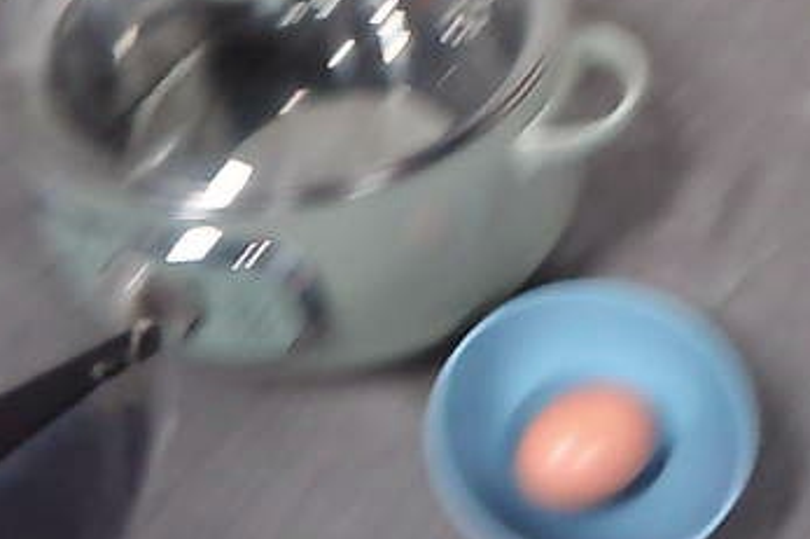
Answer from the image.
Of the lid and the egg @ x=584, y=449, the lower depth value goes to the egg.
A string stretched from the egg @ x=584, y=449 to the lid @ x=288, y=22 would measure 10.4 inches.
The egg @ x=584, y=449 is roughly 2.3 inches across.
